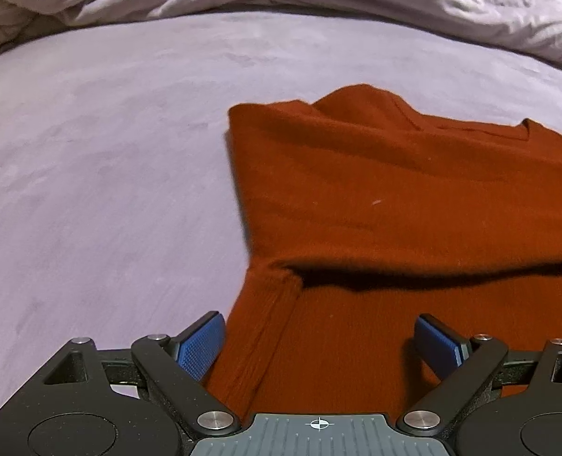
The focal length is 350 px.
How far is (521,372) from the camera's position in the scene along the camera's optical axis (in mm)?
79

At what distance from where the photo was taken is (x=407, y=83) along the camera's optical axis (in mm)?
385

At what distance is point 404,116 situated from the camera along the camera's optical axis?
300mm

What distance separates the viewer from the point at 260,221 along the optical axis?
21.2 centimetres

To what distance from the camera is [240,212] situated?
0.229m

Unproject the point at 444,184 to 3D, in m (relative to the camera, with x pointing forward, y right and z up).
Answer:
(0.237, 0.119, 0.033)

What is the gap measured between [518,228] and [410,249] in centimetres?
8.5

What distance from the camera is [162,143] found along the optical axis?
28.2cm

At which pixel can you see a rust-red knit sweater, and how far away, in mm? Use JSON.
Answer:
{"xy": [434, 206], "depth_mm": 218}

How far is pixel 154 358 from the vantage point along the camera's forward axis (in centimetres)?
8.6

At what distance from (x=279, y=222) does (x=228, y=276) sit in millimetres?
45

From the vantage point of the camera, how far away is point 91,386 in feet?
0.223

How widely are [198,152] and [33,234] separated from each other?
0.479 feet

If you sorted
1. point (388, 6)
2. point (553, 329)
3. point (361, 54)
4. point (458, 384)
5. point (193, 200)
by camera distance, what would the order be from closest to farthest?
point (458, 384) → point (553, 329) → point (193, 200) → point (361, 54) → point (388, 6)

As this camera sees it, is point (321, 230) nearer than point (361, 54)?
Yes

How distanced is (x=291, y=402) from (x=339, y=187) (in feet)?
0.476

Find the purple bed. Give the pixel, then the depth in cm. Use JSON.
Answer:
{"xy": [83, 158], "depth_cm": 26.9}

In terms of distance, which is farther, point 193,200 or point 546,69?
point 546,69

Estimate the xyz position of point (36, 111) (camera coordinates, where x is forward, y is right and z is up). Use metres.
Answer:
(0.341, -0.309, 0.145)
